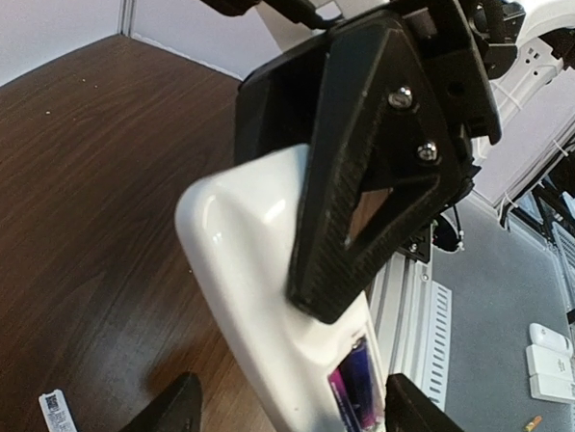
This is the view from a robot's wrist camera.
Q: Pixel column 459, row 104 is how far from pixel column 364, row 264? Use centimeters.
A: 6.6 centimetres
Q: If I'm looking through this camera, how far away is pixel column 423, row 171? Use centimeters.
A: 10.0 centimetres
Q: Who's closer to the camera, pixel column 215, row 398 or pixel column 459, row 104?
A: Pixel column 459, row 104
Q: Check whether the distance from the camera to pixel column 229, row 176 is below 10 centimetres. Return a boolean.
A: True
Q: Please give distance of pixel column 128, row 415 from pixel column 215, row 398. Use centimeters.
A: 7.8 centimetres
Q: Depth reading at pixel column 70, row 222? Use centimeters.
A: 30.5 centimetres
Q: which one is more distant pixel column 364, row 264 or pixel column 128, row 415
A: Pixel column 128, row 415
